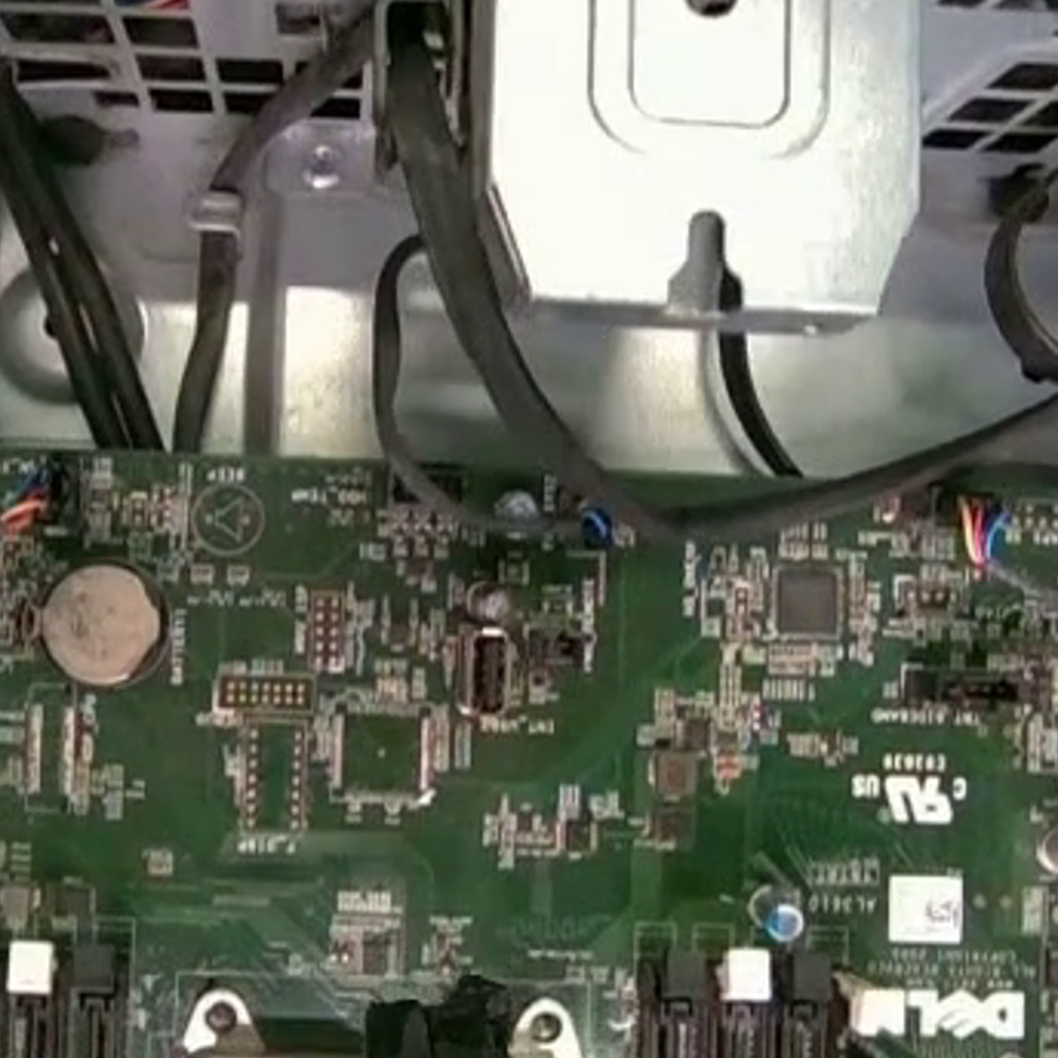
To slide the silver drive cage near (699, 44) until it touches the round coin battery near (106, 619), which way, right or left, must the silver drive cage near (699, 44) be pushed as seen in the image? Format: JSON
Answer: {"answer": "left"}
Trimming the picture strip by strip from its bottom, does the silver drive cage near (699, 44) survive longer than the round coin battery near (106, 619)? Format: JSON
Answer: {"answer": "yes"}
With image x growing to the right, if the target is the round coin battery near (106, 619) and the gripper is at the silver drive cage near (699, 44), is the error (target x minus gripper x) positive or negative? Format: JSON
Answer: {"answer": "negative"}
